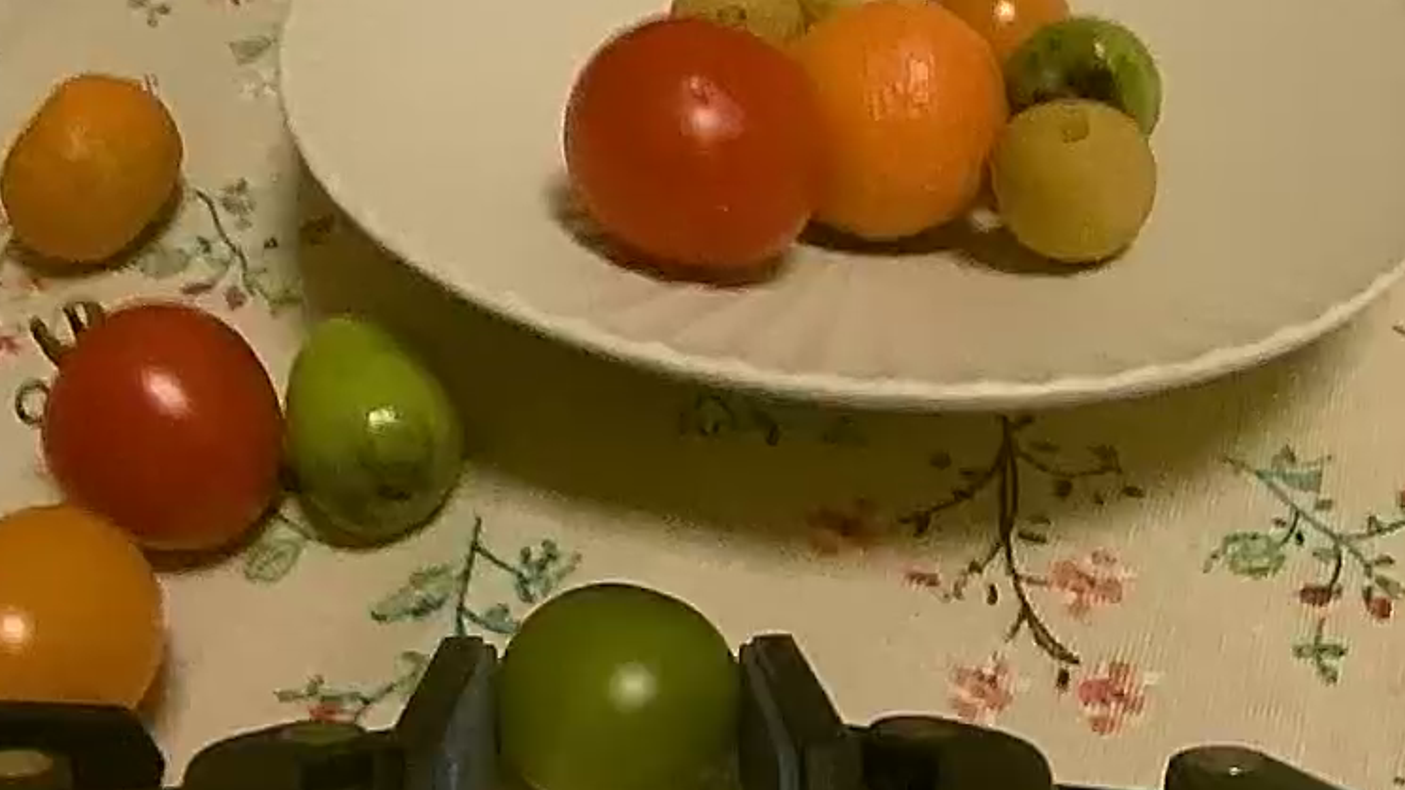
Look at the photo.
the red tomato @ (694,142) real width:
0.039 meters
